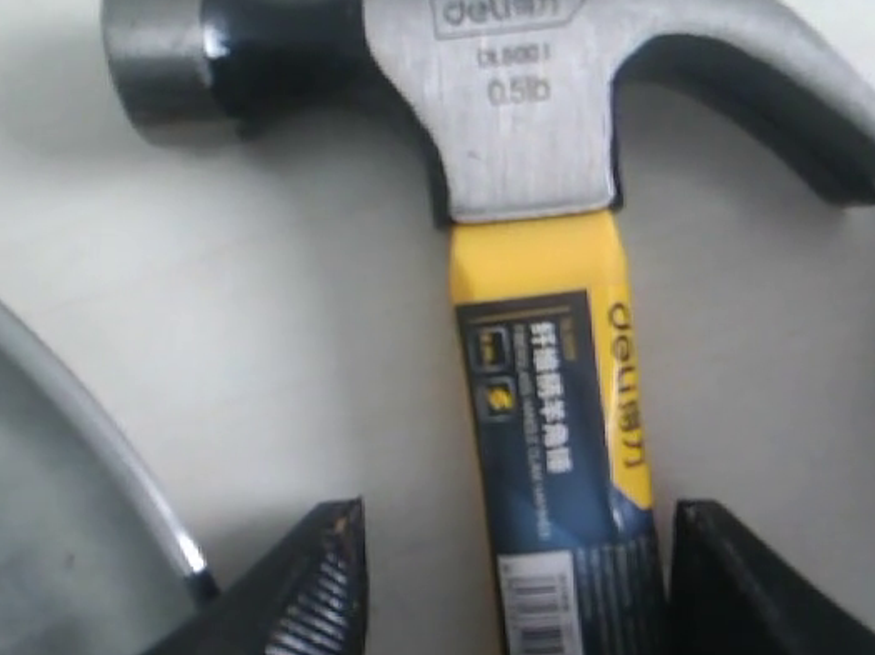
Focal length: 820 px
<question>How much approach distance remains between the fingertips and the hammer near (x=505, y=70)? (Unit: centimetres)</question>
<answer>0.7 cm</answer>
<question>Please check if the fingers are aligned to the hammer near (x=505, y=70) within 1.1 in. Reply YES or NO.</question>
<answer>NO</answer>
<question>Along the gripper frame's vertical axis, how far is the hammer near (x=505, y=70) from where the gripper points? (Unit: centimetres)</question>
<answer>up 6.8 cm</answer>
